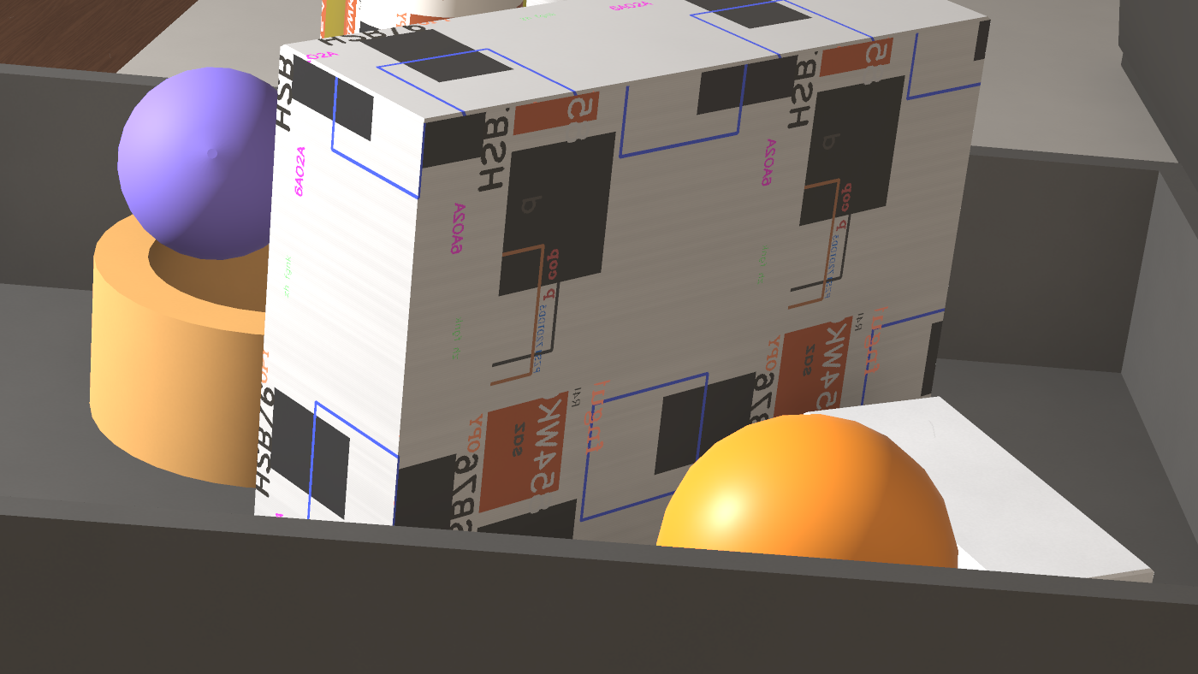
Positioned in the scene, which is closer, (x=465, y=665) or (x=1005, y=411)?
(x=465, y=665)

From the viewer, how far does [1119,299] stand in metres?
0.949

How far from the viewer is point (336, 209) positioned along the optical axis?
2.402 ft

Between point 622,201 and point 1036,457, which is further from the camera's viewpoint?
point 1036,457

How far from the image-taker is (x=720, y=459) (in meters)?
0.719

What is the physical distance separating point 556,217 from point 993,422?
23.0cm

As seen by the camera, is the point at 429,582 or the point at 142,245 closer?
the point at 429,582

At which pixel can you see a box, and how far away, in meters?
(599, 249), 0.752 meters

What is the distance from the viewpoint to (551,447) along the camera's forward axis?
2.520ft

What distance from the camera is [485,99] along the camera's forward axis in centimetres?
71.4

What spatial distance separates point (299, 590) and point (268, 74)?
531mm

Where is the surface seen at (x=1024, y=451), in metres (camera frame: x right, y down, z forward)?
(0.132, 0.035, 0.897)

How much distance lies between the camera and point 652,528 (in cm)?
80.7

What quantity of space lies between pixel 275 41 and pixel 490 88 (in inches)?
19.25

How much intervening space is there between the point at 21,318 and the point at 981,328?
1.019ft

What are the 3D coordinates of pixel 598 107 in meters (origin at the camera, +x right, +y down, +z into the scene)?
(0.000, -0.058, 0.732)

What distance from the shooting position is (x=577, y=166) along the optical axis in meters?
0.735

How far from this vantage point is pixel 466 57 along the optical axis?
741mm
